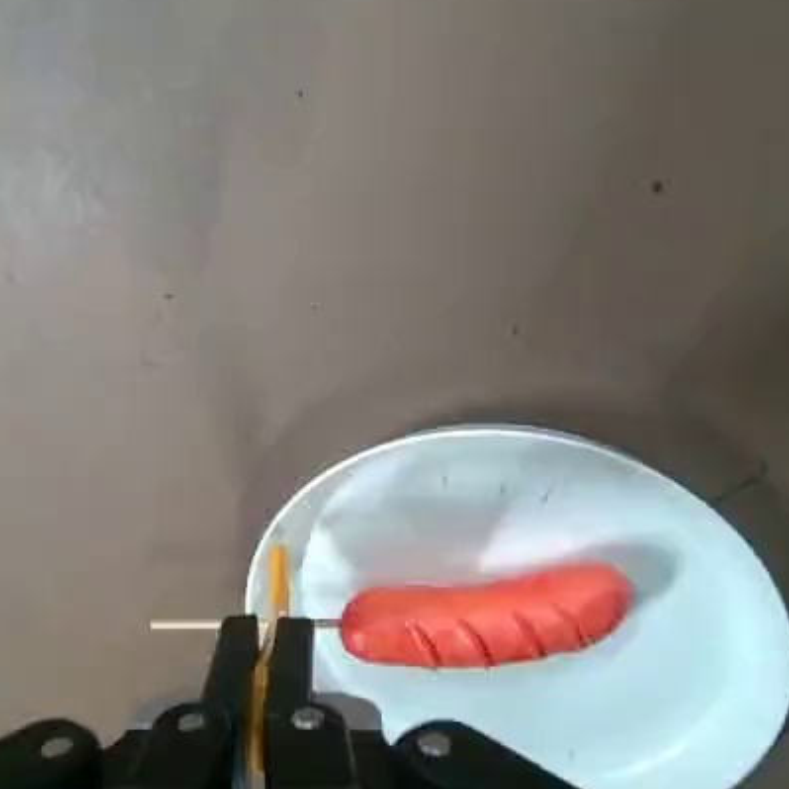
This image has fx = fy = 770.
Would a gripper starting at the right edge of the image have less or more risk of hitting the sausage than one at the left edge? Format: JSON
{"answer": "more"}

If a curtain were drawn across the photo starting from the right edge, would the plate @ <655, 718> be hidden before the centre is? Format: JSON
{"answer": "yes"}

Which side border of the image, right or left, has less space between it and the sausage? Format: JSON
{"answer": "right"}

